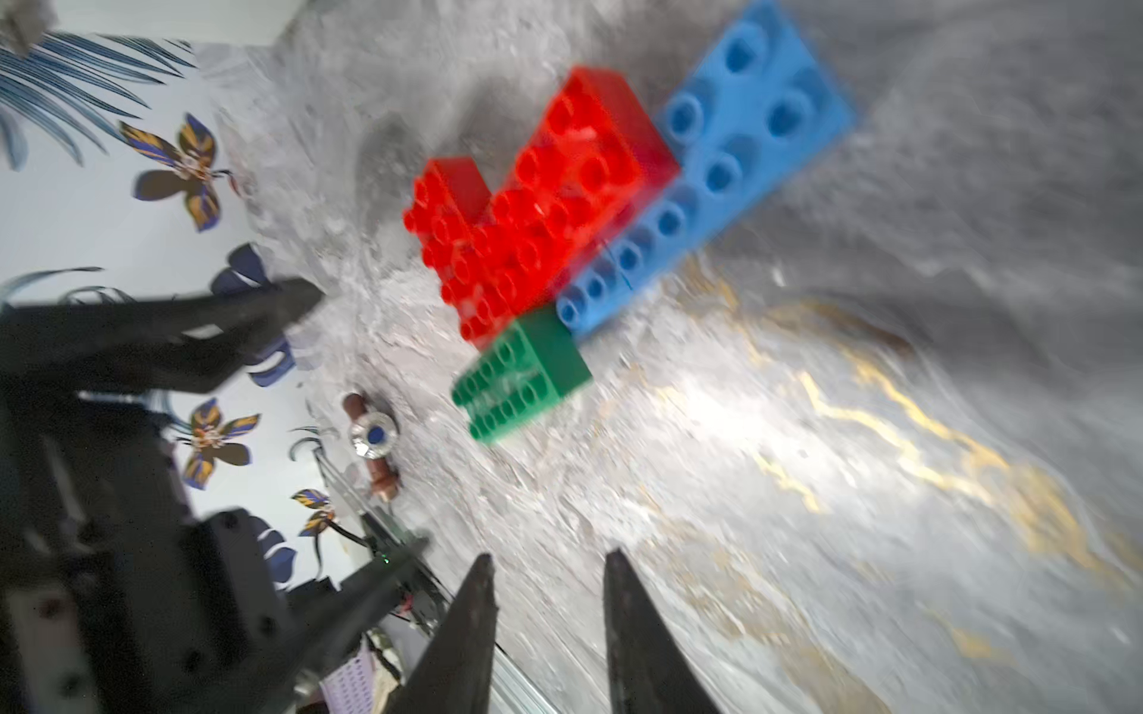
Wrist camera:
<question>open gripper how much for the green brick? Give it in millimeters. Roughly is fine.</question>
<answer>29</answer>
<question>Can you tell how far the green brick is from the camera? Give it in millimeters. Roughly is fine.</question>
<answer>141</answer>
